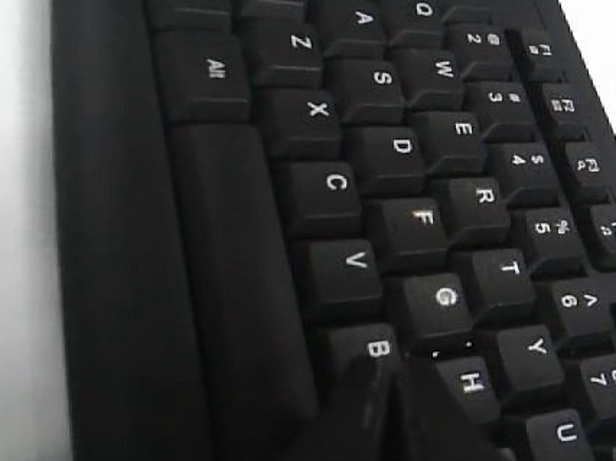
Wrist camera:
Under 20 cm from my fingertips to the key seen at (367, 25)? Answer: Yes.
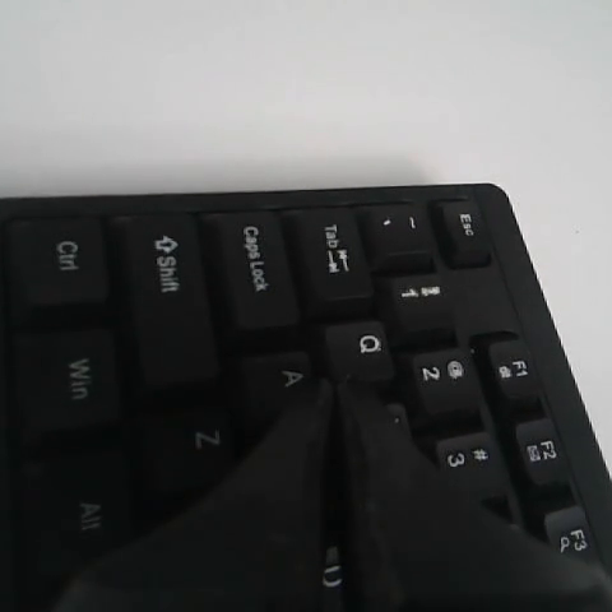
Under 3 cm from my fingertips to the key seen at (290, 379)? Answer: Yes.
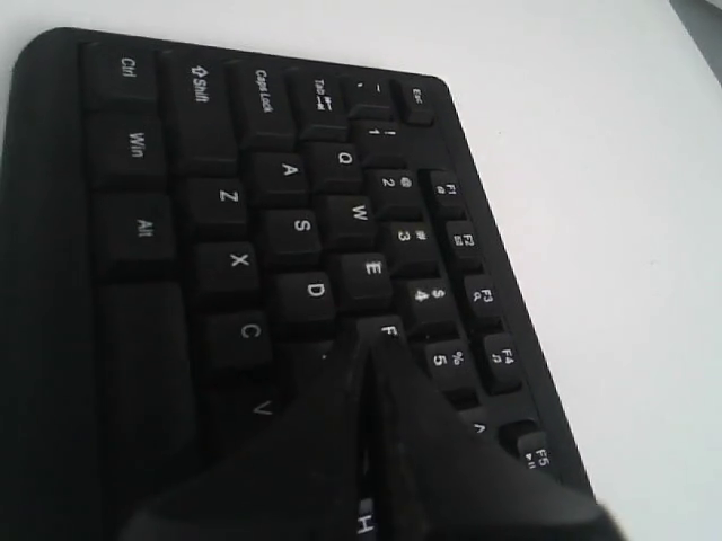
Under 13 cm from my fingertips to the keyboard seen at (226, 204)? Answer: Yes.
